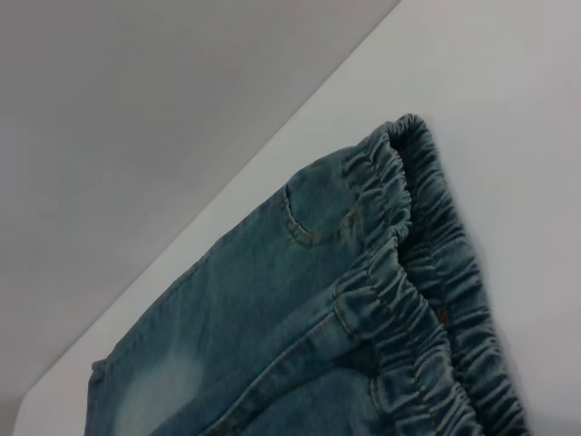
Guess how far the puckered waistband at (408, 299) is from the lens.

Roughly 25.1 centimeters from the viewpoint.

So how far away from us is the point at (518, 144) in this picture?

I'd estimate 26.5 centimeters.

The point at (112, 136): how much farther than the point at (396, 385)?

Roughly 24.2 centimeters farther from the camera.

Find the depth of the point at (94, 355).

Maybe 68.6 centimeters.

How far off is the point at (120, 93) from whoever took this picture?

That's 44.8 centimeters.

